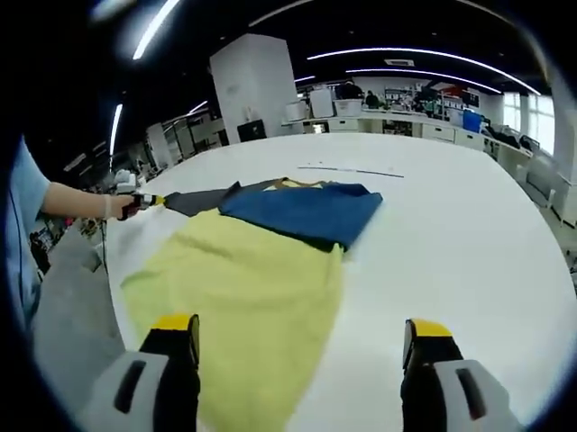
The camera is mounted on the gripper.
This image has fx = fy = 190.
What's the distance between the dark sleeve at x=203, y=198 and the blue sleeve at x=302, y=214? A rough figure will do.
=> That's roughly 13 inches.
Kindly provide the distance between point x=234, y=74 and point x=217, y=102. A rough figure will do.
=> Straight line: 29 inches.
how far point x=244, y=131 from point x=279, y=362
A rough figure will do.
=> I get 116 inches.
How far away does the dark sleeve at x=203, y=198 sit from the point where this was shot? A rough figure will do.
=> 19 inches from the camera.
